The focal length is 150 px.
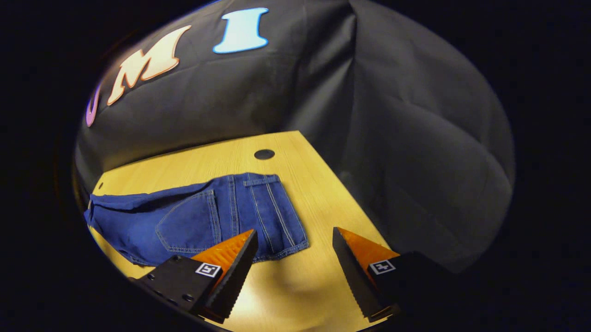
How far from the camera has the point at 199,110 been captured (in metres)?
0.343

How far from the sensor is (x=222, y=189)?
0.753 ft

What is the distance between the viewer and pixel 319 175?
301 mm

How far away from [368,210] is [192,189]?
0.689 meters

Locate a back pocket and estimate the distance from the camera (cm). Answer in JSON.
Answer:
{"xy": [189, 226], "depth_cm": 17.1}

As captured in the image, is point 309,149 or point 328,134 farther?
point 328,134

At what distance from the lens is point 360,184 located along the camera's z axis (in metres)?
0.641

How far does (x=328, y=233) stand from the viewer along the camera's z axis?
0.620ft

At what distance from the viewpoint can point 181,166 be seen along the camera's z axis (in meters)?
0.322

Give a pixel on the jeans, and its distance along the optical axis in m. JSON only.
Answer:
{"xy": [221, 216], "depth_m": 0.196}

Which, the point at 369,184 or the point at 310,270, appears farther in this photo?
the point at 369,184

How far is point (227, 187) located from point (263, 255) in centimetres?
14.2

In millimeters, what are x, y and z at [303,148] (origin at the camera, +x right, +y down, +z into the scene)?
(19, -66, 403)

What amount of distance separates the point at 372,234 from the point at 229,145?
451 mm

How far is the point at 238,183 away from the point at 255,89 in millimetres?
329

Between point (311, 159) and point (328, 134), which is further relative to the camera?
point (328, 134)

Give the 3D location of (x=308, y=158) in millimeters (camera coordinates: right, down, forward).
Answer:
(30, -31, 360)

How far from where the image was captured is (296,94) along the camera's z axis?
44.0 centimetres

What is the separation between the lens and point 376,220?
57.4 centimetres
